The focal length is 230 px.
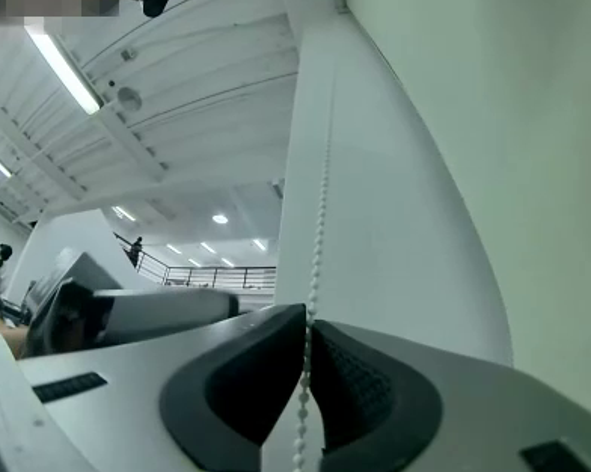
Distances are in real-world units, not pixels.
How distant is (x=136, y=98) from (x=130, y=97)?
41mm

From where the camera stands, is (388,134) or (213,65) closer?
(388,134)

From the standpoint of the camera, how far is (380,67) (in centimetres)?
39.7

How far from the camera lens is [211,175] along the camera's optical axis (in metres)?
1.96

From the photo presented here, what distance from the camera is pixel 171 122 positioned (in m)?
1.63

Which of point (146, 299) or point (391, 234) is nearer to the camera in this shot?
point (146, 299)

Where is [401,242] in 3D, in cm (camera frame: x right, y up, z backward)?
(11.6, -0.9, -23.5)

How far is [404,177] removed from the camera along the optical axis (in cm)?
26.8

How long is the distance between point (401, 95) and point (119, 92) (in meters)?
1.61

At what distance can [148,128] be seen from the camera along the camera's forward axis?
169.3 cm

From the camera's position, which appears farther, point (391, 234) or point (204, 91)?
point (204, 91)

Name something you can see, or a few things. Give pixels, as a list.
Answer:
- bead chain [315,267]

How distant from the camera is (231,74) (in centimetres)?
125.7

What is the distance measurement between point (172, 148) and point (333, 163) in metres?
2.11

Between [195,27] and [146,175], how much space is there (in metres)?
1.65

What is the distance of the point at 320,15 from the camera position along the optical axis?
75.2 centimetres

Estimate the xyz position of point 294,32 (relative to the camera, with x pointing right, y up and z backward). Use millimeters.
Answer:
(-17, 1052, -908)

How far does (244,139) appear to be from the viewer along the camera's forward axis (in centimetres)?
175.1
